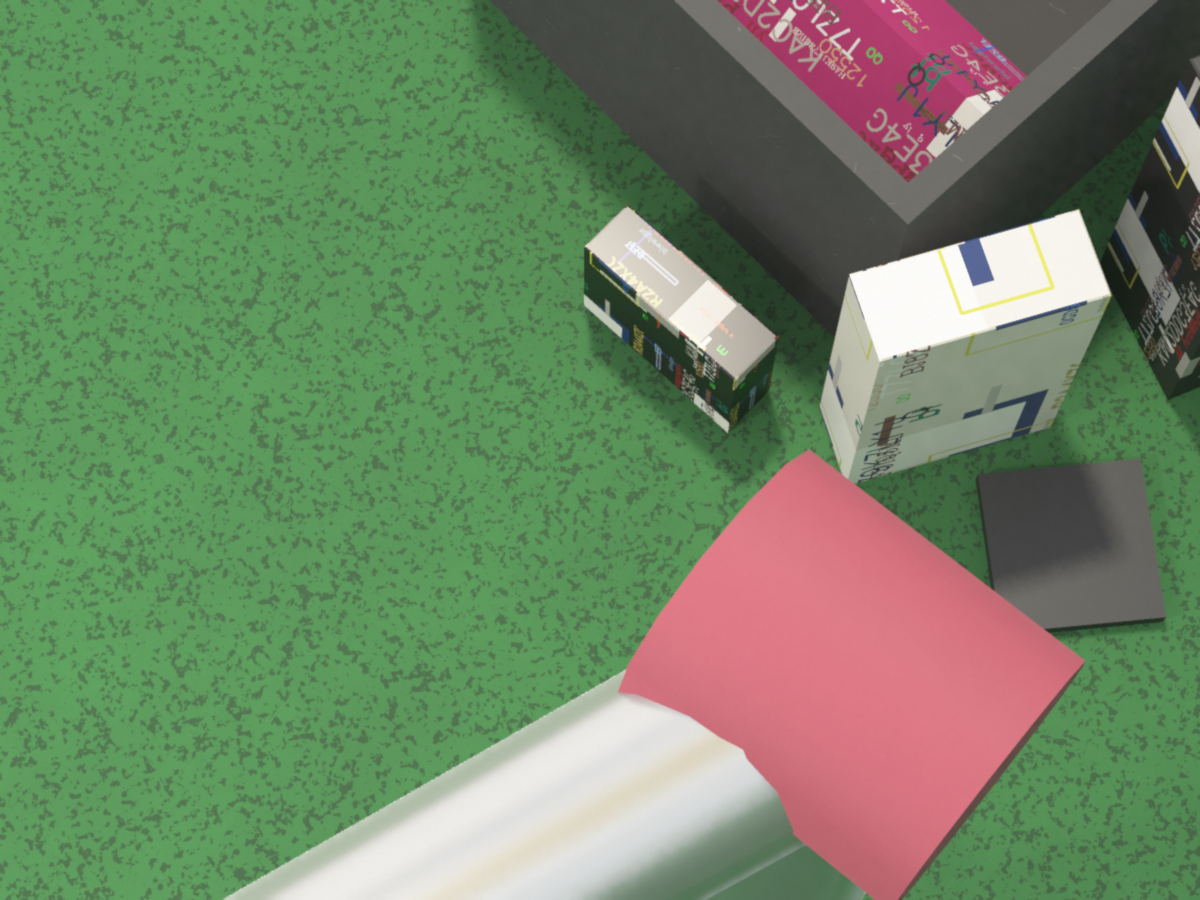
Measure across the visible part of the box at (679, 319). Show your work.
True size ≈ 10.3 cm
Edges: (591, 241), (764, 394)
Size in the image = √((764 − 591)² + (394 − 241)²) = 231 px
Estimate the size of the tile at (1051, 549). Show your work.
True size ≈ 7.2 cm
Edges: (987, 556), (1153, 540)
Size in the image = √((1153 − 987)² + (556 − 540)²) = 167 px
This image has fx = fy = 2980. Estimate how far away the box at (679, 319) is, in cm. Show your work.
Distance = focal length × true size ÷ size in the image = 2980 × 10.3 ÷ 231 = 132.9 cm
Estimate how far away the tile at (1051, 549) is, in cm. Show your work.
Distance = focal length × true size ÷ size in the image = 2980 × 7.2 ÷ 167 = 128.5 cm
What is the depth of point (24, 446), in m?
1.296
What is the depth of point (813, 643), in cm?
69.3
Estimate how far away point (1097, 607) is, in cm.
126.6
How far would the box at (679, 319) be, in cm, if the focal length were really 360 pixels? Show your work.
Distance = focal length × true size ÷ size in the image = 360 × 10.3 ÷ 231 = 16.1 cm
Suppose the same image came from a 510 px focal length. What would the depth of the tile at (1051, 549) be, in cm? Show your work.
Distance = focal length × true size ÷ size in the image = 510 × 7.2 ÷ 167 = 22.0 cm
